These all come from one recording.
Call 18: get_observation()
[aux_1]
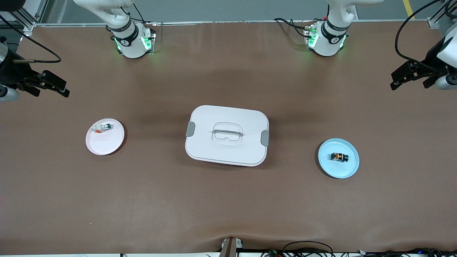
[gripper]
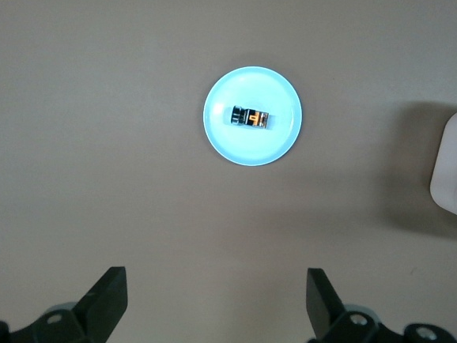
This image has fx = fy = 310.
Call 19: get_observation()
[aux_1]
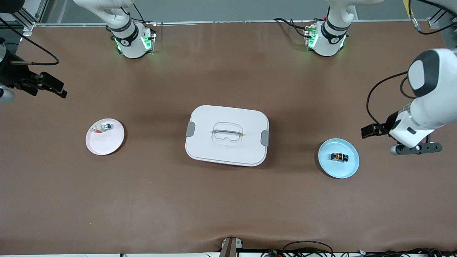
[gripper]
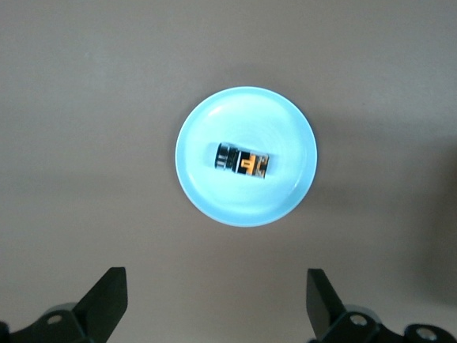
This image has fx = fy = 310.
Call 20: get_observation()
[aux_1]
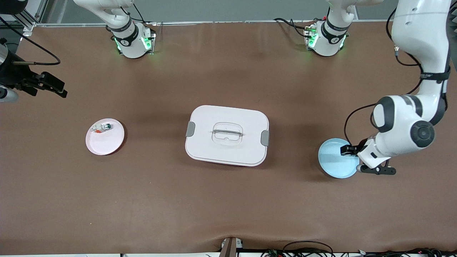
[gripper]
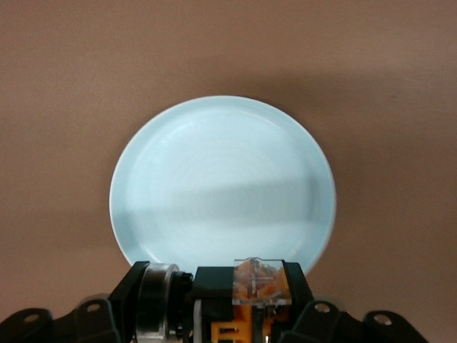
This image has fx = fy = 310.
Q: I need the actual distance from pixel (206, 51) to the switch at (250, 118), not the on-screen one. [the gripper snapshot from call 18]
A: 0.157 m.
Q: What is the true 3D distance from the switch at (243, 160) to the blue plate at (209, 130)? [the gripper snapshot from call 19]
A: 0.064 m.
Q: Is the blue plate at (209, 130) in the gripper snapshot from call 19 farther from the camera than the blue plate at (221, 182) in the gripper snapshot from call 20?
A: Yes.
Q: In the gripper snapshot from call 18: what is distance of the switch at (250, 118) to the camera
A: 0.559 m.
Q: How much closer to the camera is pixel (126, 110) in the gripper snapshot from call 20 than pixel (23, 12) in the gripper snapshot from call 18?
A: 0.345 m.
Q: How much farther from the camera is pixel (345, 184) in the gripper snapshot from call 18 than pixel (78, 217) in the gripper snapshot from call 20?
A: 0.329 m.
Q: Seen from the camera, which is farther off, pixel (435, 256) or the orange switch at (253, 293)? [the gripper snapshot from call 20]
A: Pixel (435, 256).
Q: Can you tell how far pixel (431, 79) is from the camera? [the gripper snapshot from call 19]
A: 0.386 m.
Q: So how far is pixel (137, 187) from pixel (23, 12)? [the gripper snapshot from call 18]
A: 0.401 m.
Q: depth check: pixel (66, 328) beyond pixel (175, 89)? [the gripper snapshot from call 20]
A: No.
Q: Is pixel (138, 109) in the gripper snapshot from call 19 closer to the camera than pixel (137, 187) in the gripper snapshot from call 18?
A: Yes.
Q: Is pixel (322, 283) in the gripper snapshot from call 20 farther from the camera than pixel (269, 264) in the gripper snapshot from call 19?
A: No.
